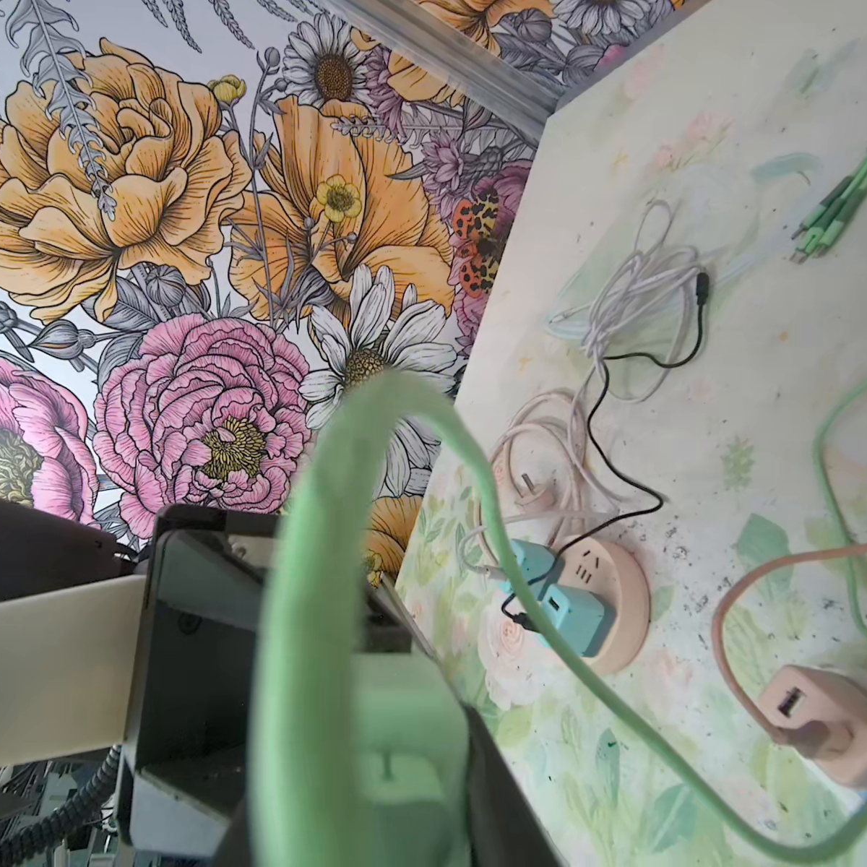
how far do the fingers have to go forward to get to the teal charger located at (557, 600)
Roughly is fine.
21 centimeters

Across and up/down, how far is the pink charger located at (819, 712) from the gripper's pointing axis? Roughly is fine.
right: 18 centimeters, down: 9 centimeters

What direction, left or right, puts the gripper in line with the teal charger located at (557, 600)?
right

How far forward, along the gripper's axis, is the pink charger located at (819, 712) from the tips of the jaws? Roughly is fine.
7 centimeters

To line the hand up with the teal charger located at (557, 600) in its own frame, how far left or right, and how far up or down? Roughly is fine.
right: 13 centimeters, down: 15 centimeters

